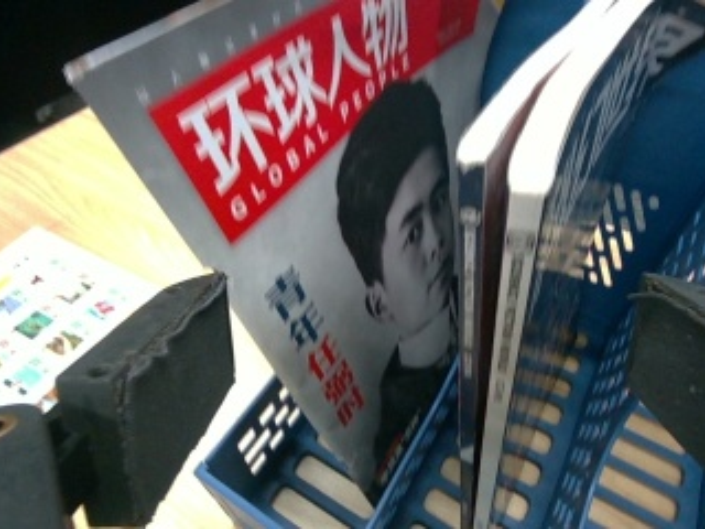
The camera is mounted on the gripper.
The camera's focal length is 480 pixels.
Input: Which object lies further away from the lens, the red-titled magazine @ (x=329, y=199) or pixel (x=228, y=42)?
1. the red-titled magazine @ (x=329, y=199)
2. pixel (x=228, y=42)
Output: 1. the red-titled magazine @ (x=329, y=199)
